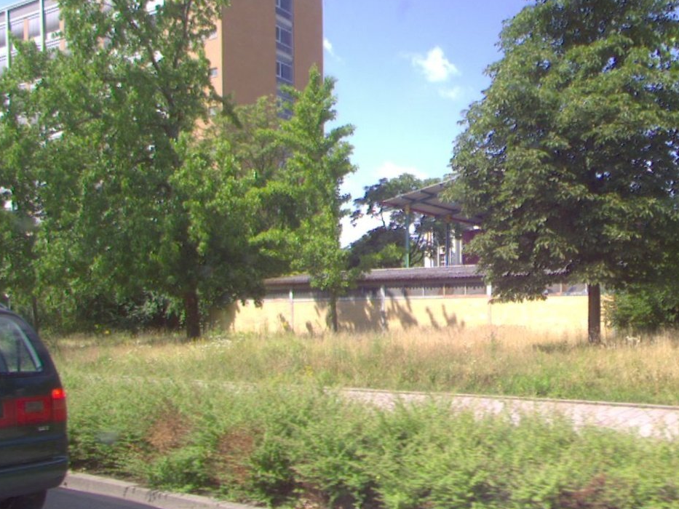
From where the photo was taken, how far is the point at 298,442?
5.66 m

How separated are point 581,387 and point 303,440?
678cm

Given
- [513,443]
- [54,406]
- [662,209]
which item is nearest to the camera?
[513,443]

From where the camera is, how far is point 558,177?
16.0 meters

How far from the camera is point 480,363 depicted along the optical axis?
1276cm

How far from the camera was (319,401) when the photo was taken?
6.97 meters

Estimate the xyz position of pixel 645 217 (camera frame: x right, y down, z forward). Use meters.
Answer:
(6.43, -0.81, 14.41)

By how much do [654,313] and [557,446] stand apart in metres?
19.8

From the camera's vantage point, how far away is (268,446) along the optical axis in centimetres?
590

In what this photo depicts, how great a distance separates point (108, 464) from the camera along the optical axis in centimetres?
765

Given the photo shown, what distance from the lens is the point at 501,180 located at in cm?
1751

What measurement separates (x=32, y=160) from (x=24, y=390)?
777 inches

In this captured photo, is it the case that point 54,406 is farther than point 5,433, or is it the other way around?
point 54,406

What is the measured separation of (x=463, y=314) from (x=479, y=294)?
113cm

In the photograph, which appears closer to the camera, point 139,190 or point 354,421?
point 354,421

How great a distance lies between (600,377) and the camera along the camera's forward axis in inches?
458

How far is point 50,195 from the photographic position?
2454cm

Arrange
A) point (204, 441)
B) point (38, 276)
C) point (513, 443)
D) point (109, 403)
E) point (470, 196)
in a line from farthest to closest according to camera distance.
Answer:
point (38, 276) → point (470, 196) → point (109, 403) → point (204, 441) → point (513, 443)

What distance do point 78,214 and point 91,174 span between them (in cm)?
289

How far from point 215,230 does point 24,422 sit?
797 inches

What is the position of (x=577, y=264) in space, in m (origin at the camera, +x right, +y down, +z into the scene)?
(5.70, 0.18, 16.58)

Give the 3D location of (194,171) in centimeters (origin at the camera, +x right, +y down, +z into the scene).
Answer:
(-417, -231, 2268)

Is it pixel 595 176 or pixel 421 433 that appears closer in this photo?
pixel 421 433
